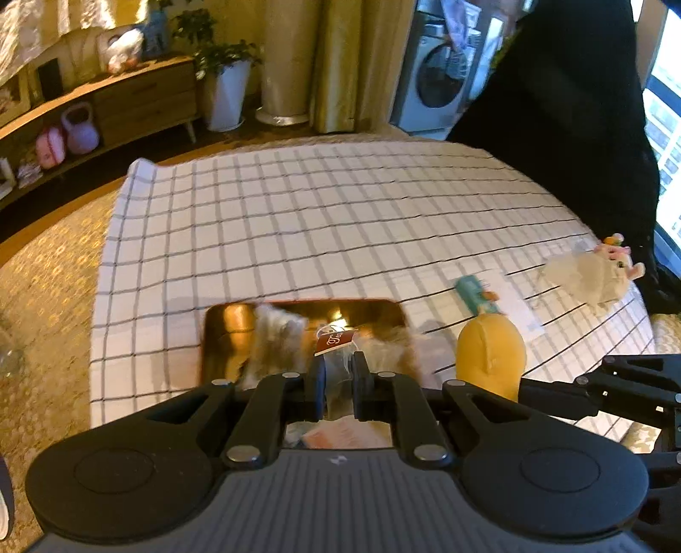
<question>Please tell me whether the point at (561,317) or the point at (284,12) is farther from the camera.</question>
<answer>the point at (284,12)</answer>
<question>the depth at the point at (422,166)?</question>
<answer>0.590 m</answer>
<question>need distance the point at (592,175) to the point at (297,45)</question>
<answer>1.429 m</answer>
<question>Could you estimate how far the point at (592,175) is from the camera?</question>
<answer>0.598 m</answer>
<question>In terms of depth, which comes first from the camera: the point at (115,116) or the point at (297,45)?</question>
<answer>the point at (115,116)</answer>
